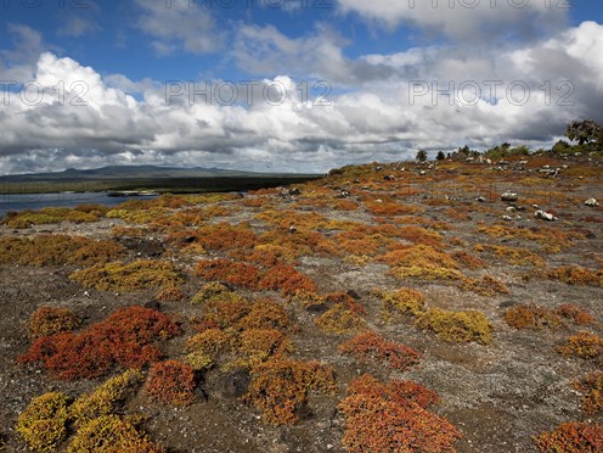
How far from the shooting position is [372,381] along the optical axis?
12.2m

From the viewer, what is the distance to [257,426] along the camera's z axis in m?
10.5

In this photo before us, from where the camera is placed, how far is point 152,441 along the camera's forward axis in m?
9.68

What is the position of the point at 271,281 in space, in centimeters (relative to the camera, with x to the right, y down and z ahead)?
(-166, 306, 2118)

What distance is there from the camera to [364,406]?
36.1ft

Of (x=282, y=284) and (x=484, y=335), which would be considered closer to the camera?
(x=484, y=335)

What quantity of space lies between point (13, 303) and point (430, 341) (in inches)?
730

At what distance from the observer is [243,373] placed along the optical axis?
12.6m

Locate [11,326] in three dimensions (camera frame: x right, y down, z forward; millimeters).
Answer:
(-11697, 4051, 15027)

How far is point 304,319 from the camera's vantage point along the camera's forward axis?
17267 millimetres

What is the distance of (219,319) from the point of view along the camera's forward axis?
16.5 meters

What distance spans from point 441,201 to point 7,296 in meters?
47.3

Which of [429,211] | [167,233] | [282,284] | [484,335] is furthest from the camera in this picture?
[429,211]

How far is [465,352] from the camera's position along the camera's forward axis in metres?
14.8

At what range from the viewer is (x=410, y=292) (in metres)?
19.5

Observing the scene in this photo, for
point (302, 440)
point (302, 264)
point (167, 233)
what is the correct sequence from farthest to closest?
point (167, 233) → point (302, 264) → point (302, 440)

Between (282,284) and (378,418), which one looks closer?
(378,418)

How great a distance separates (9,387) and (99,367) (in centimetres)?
246

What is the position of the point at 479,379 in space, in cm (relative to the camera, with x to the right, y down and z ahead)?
(584, 502, 1296)

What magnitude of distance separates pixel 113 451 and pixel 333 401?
19.9 feet

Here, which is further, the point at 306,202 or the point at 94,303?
the point at 306,202

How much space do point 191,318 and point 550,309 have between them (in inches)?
656

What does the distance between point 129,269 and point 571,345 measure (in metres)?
21.4
